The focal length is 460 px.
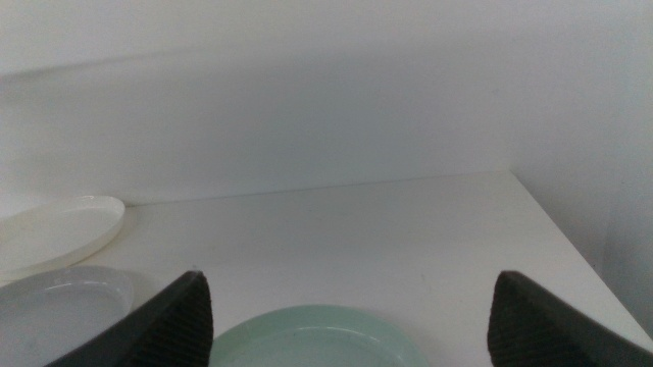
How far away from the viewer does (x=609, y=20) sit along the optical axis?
1.841ft

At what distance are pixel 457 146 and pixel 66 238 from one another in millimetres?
538

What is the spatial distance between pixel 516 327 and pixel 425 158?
55.2cm

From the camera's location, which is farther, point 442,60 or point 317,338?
point 442,60

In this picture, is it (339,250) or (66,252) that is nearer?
(339,250)

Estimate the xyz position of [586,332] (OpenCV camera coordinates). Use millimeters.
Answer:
(49, 27, 85)

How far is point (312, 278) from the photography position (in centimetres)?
46.3

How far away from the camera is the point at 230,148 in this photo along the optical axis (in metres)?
0.643

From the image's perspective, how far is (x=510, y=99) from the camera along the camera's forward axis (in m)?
0.605

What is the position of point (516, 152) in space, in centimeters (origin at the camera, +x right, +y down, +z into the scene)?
(27.0, -4.6, 63.4)

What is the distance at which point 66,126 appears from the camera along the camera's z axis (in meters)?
0.635

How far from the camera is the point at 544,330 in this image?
0.093 metres

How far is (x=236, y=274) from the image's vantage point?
1.600ft

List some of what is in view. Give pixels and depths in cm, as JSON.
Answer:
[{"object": "white bowl", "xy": [56, 229], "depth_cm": 63.9}, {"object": "green bowl", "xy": [317, 342], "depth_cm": 37.6}, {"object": "grey bowl", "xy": [61, 305], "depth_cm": 46.7}]

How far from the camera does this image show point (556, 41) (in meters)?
0.573

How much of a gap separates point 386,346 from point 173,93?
429mm

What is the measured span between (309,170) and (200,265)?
215 millimetres

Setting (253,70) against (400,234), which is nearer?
(400,234)
